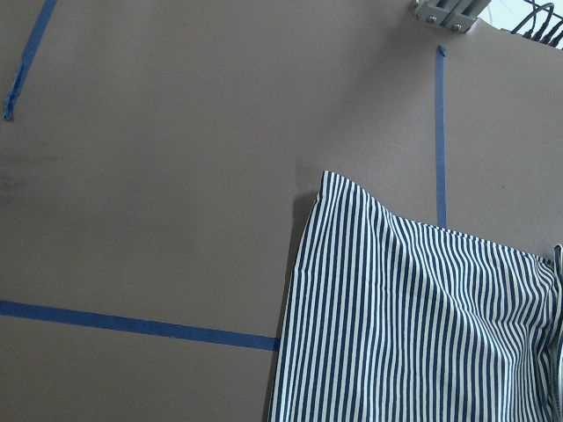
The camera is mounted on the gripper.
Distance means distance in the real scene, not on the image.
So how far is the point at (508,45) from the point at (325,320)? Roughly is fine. My estimate is 16 in.
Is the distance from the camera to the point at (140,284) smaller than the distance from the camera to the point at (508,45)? yes
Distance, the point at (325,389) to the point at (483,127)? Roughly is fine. 13 in
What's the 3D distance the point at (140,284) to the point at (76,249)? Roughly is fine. Roughly 2 in in a straight line.
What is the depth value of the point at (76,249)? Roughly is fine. 12 in from the camera.
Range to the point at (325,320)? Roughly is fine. Looks like 13 in.
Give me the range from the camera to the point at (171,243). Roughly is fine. The point at (171,243) sits about 13 in away.
